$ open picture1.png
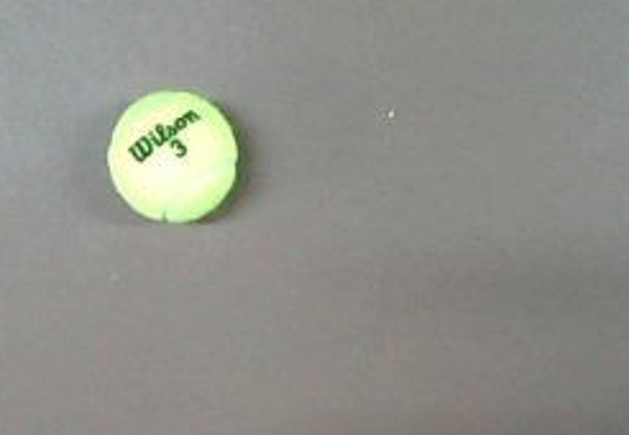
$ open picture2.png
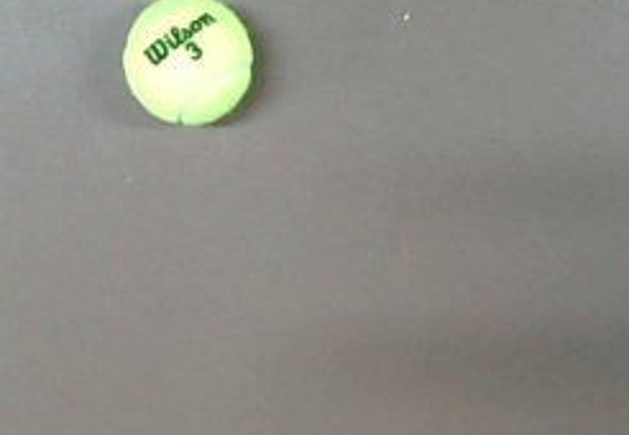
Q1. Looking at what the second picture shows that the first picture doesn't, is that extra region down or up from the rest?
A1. Down.

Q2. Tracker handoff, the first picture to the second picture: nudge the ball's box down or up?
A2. Up.

